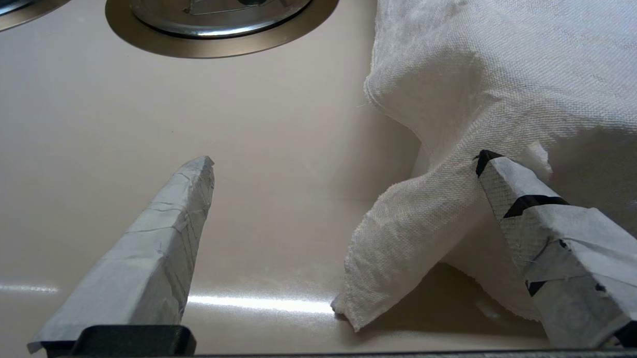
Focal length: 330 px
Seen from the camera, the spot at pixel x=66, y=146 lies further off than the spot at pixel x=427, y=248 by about twelve centimetres.
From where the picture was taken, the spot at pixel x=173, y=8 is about thirty-seven centimetres away.
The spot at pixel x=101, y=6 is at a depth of thirty-nine centimetres.
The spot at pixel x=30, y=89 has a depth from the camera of thirty-one centimetres.
